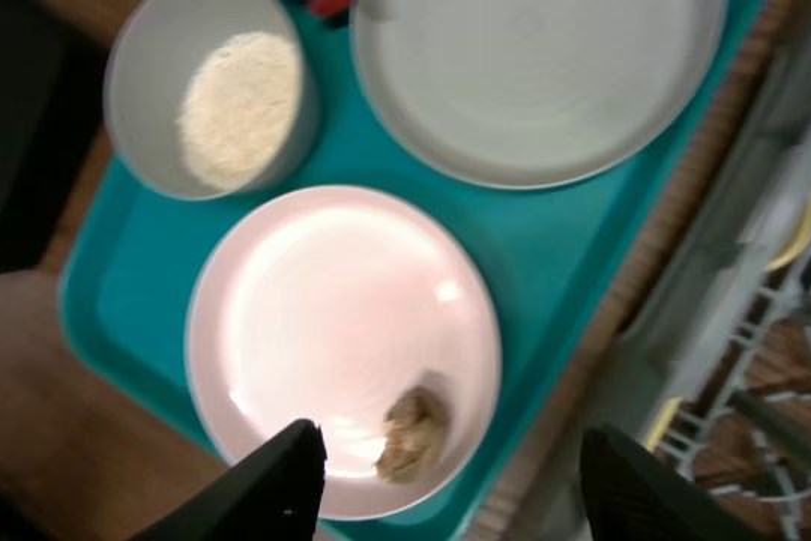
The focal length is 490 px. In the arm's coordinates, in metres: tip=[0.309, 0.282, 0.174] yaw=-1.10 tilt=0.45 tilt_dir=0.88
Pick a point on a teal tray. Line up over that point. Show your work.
Teal tray: at (547, 239)
Going straight down, the gripper lands at: (513, 324)
Gap right in the image ≈ 0.018 m
Gap up in the image ≈ 0.047 m
Image right, in the arm's axes = (cos(yaw), sin(yaw)) = (cos(-1.10), sin(-1.10)) = (0.454, -0.891)
Image up, in the arm's axes = (-sin(yaw), cos(yaw)) = (0.891, 0.454)
Move = gap right × image right + gap up × image up = 0.018 × (0.454, -0.891) + 0.047 × (0.891, 0.454) = (0.050, 0.005) m
Goal = tip + move = (0.309, 0.282) + (0.050, 0.005) = (0.359, 0.287) m
Distance to move = √(0.050² + 0.005²) = 0.050 m
Lined up before moving (within 0.02 m)? 0.050 ≥ 0.02, so no
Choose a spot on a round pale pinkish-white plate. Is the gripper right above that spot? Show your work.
Round pale pinkish-white plate: at (343, 314)
Going straight down, the gripper lands at: (513, 324)
Gap right in the image ≈ -0.099 m
Gap up in the image ≈ 0.003 m
Image right, in the arm's axes = (cos(yaw), sin(yaw)) = (cos(-1.10), sin(-1.10)) = (0.454, -0.891)
Image up, in the arm's axes = (-sin(yaw), cos(yaw)) = (0.891, 0.454)
Move = gap right × image right + gap up × image up = -0.099 × (0.454, -0.891) + 0.003 × (0.891, 0.454) = (-0.042, 0.090) m
Goal = tip + move = (0.309, 0.282) + (-0.042, 0.090) = (0.267, 0.372) m
Distance to move = √((-0.042)² + 0.090²) = 0.099 m
Lined up (within 0.02 m)? 0.099 ≥ 0.02, so no
